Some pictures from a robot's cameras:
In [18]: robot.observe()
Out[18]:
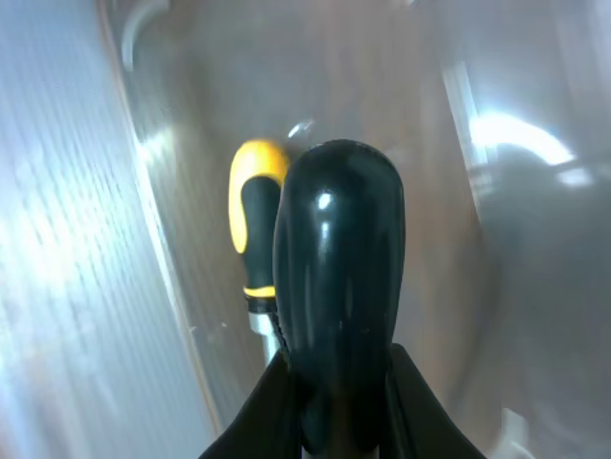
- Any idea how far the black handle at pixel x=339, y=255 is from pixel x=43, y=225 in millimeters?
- The black handle at pixel x=339, y=255 and pixel x=43, y=225 sit about 188 millimetres from each other.
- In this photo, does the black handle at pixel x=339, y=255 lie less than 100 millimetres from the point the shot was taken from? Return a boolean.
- True
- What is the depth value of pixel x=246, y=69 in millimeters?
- Pixel x=246, y=69 is at a depth of 196 millimetres.
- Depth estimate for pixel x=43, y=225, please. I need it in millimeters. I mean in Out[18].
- From the lens, pixel x=43, y=225 is about 207 millimetres away.
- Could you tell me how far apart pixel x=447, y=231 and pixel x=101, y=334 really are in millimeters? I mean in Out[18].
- As the crow flies, pixel x=447, y=231 to pixel x=101, y=334 is 178 millimetres.
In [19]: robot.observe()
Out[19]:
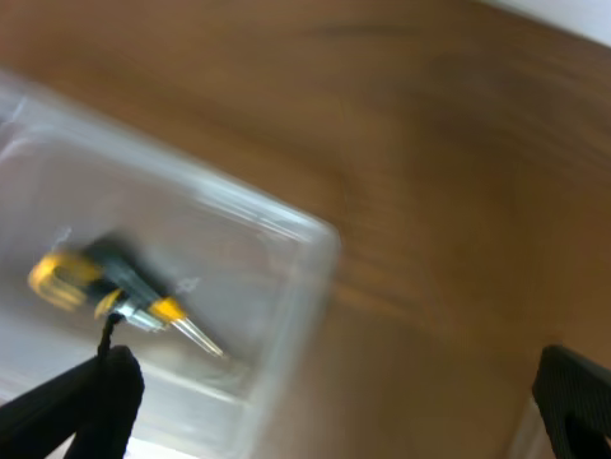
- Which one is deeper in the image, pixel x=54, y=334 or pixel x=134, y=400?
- Checking pixel x=134, y=400 against pixel x=54, y=334, the farther from the camera turns out to be pixel x=54, y=334.
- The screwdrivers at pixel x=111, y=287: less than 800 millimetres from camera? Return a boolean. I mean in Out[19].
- True
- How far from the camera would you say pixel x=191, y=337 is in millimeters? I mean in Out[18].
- Pixel x=191, y=337 sits 208 millimetres from the camera.
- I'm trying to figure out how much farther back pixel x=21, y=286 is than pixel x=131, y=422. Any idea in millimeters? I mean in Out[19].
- With pixel x=131, y=422 set to zero depth, pixel x=21, y=286 sits at 281 millimetres.
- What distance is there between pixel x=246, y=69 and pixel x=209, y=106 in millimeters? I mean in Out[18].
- The actual distance between pixel x=246, y=69 and pixel x=209, y=106 is close to 25 millimetres.
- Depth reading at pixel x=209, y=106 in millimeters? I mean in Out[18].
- The distance between the camera and pixel x=209, y=106 comes out to 198 millimetres.
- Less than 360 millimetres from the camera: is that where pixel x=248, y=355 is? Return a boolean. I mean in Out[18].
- True
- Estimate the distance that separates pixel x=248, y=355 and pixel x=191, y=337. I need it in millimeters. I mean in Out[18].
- The 3D distance between pixel x=248, y=355 and pixel x=191, y=337 comes to 30 millimetres.
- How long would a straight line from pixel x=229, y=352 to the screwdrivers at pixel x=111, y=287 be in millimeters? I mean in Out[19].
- The direct distance between pixel x=229, y=352 and the screwdrivers at pixel x=111, y=287 works out to 119 millimetres.
